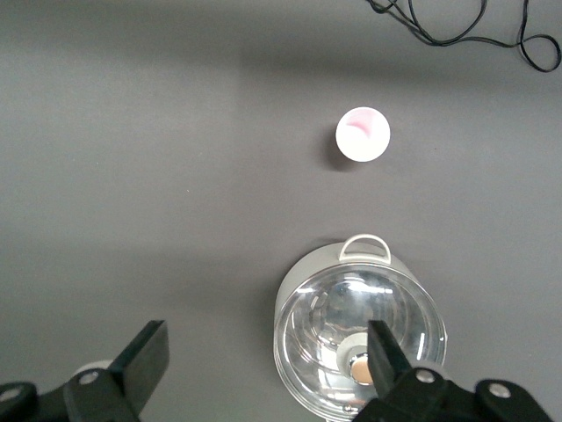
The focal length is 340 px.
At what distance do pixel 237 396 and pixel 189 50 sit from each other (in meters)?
0.620

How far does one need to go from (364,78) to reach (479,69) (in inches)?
7.34

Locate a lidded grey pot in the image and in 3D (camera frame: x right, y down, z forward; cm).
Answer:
(360, 338), at (9.8, 16.1, 43.2)

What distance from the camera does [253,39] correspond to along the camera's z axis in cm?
55.0

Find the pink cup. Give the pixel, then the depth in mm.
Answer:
(363, 134), 563 mm

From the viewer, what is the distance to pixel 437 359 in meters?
0.481

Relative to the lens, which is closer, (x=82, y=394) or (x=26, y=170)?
(x=82, y=394)

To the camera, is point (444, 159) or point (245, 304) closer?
point (444, 159)

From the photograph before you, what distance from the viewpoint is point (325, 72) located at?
0.554 metres

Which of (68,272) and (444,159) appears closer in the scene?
(444,159)

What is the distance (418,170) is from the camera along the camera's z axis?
1.870ft

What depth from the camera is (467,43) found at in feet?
1.780

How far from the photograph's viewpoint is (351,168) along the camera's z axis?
57.2 cm

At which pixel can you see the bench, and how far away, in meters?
(132, 176), 0.584 meters

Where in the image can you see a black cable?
(462,37)

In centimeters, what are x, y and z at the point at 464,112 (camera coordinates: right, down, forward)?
(29.9, -16.4, 55.5)

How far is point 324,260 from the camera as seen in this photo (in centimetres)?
49.0

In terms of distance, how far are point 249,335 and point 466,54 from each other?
0.602m

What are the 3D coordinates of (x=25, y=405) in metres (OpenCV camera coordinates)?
(-0.073, 0.055, 0.096)

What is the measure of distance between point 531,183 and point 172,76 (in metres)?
0.627

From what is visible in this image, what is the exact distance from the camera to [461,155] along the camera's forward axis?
0.564 m
